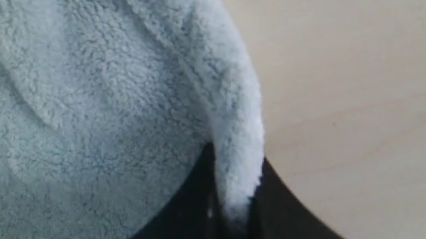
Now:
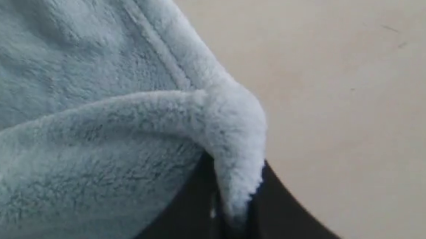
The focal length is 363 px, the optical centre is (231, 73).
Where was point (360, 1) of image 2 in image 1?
out of view
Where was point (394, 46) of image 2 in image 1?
out of view
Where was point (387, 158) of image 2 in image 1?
out of view
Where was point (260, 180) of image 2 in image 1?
on the gripper
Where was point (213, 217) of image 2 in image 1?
on the gripper
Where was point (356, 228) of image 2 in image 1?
out of view
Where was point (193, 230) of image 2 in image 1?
on the gripper
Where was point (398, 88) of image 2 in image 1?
out of view
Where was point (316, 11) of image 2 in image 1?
out of view
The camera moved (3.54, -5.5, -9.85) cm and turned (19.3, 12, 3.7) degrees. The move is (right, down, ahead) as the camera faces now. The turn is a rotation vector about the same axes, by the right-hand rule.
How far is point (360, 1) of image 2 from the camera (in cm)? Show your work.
Same point in image 1: out of view, so can't triangulate
Depth by eye ≈ 20.6 cm
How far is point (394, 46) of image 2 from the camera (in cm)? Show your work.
Same point in image 1: out of view, so can't triangulate
Depth by eye ≈ 20.6 cm
